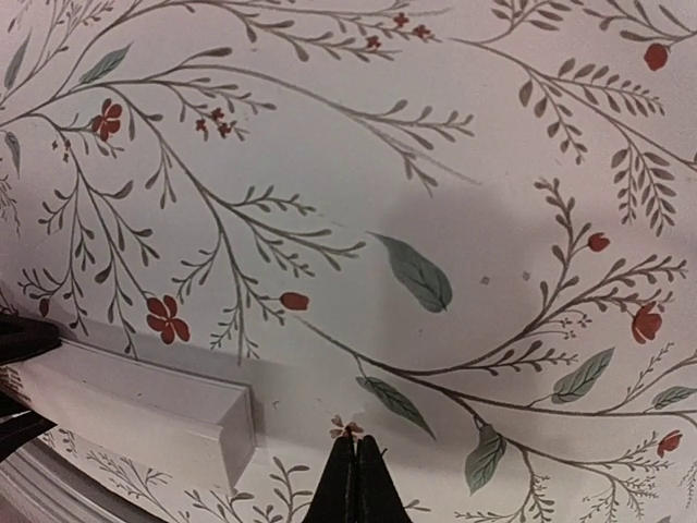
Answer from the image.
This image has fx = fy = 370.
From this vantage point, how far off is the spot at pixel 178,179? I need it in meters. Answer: About 0.104 meters
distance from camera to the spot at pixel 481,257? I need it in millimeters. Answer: About 92 millimeters
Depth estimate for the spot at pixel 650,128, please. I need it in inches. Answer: About 3.0 inches
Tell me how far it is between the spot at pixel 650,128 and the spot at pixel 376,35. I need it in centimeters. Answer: About 8.2 centimeters
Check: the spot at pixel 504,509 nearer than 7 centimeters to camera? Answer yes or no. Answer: No
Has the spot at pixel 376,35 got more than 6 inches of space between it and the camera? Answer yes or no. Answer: No
